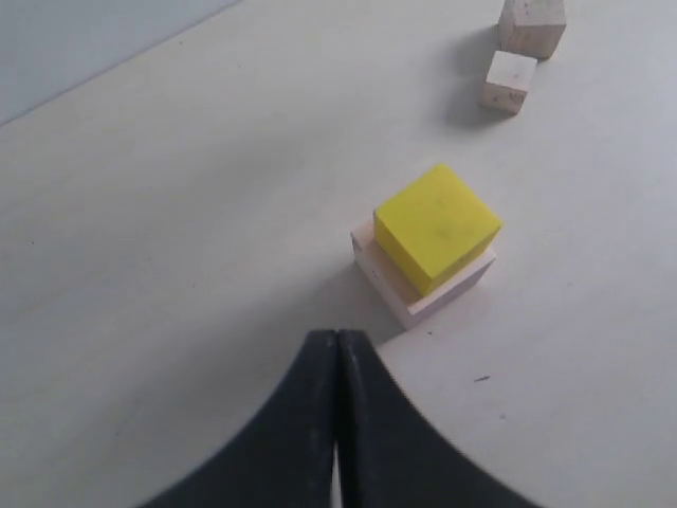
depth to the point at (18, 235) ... 516 mm
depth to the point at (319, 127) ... 532 mm
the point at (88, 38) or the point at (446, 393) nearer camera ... the point at (446, 393)
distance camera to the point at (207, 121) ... 545 mm
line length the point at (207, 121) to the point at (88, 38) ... 139 mm
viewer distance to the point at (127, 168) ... 533 mm
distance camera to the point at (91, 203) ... 523 mm
